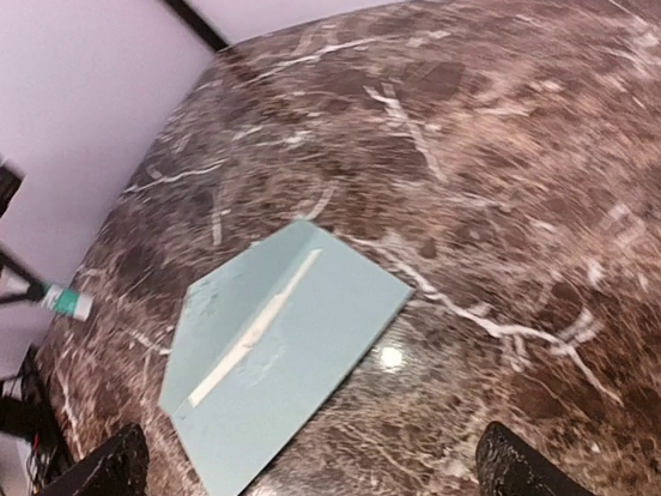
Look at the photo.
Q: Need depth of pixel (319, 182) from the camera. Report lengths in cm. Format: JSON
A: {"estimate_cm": 37.6}
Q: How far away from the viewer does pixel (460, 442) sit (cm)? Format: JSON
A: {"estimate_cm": 20.6}
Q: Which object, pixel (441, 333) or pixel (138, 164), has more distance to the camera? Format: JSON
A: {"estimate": "pixel (138, 164)"}
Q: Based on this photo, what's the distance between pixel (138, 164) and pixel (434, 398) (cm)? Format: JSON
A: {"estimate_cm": 70.0}
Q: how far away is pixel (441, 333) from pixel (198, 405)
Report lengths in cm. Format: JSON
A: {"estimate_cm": 21.2}
